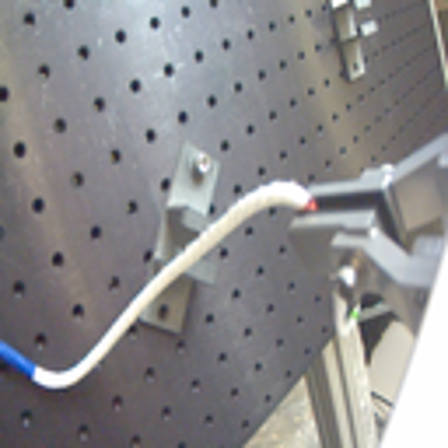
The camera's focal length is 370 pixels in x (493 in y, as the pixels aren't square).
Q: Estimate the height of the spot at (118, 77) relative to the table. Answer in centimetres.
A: Its height is 0.0 centimetres.
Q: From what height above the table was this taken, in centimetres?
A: The camera is at 20.1 centimetres.
